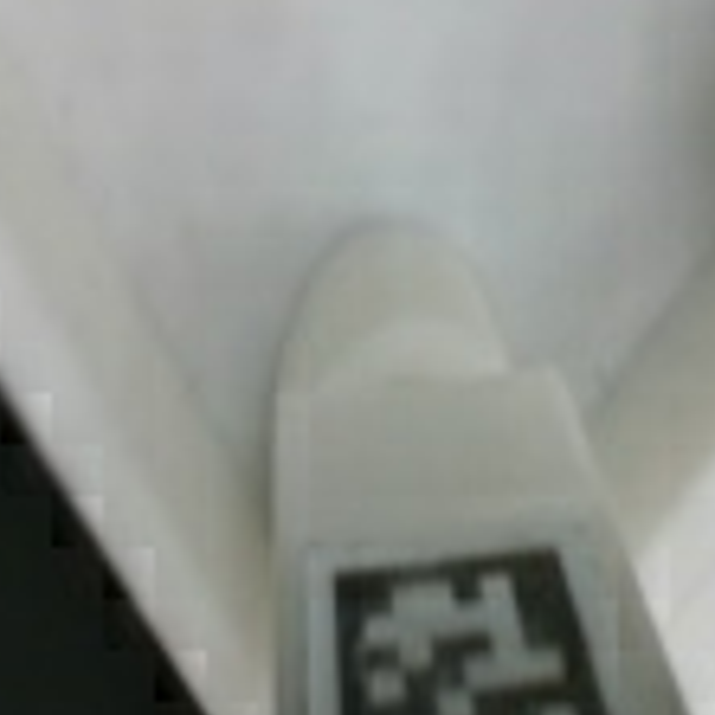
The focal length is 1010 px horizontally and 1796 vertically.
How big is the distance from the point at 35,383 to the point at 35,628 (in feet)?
0.14

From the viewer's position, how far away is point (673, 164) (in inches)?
5.49

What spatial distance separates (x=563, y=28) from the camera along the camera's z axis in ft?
0.44

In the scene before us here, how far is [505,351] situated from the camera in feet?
0.47

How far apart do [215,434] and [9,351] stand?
0.04 m

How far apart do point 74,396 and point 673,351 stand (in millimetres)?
78

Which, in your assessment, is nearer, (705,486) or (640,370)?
(705,486)

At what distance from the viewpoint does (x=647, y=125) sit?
5.44 inches

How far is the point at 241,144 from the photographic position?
5.30 inches

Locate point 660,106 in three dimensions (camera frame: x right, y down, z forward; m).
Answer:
(0.041, -0.019, 0.138)

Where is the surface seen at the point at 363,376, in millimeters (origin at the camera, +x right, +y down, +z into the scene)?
(1, 1, 110)

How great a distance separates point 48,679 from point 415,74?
71 mm

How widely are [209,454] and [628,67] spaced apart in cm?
6.3

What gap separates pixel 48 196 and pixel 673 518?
0.257 feet

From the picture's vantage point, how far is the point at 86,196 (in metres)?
0.13

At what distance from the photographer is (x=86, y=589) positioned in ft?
0.48

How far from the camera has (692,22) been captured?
13.6 cm

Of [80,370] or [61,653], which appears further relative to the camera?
[61,653]

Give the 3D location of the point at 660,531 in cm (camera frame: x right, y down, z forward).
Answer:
(3.7, 1.2, 12.3)

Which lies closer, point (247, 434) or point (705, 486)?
point (705, 486)

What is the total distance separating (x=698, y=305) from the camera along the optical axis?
139 millimetres
